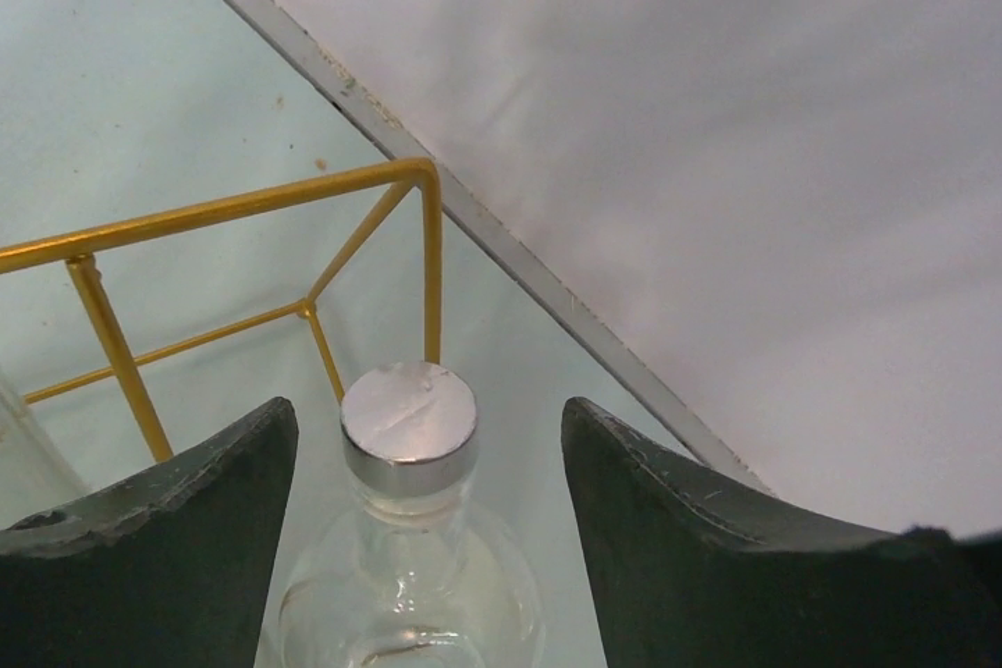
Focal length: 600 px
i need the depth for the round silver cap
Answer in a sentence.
In this image, the depth of the round silver cap is roughly 14.2 cm.
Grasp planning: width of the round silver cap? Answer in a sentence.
Width-wise, the round silver cap comes in at 3.0 cm.
